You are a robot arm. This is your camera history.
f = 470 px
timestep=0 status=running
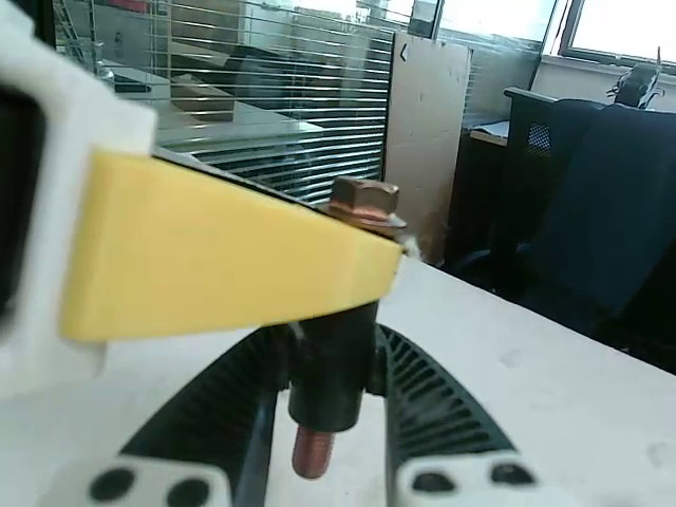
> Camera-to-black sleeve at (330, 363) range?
roughly 118 millimeters
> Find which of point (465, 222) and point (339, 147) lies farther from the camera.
point (465, 222)
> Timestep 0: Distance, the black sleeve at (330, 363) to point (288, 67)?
roughly 891 millimeters
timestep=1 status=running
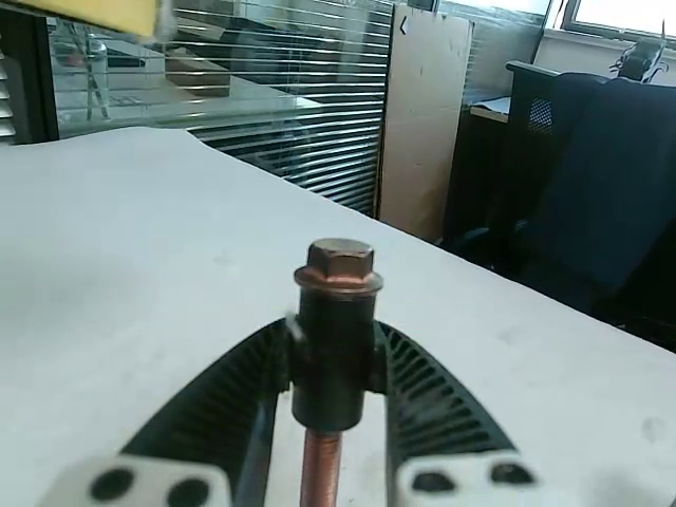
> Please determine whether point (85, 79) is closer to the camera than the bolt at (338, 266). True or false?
false
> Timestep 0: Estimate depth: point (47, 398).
roughly 280 millimeters
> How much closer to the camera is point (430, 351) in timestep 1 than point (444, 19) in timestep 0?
825 millimeters
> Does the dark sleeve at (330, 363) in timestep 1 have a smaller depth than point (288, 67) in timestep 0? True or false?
true
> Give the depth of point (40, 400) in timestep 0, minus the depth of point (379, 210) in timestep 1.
-909 millimeters
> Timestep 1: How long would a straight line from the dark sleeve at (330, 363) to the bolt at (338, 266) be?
roughly 25 millimeters
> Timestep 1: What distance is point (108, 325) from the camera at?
roughly 327 millimeters
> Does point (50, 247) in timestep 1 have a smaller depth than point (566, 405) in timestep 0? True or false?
false
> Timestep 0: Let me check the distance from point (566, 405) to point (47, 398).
roughly 340 millimeters
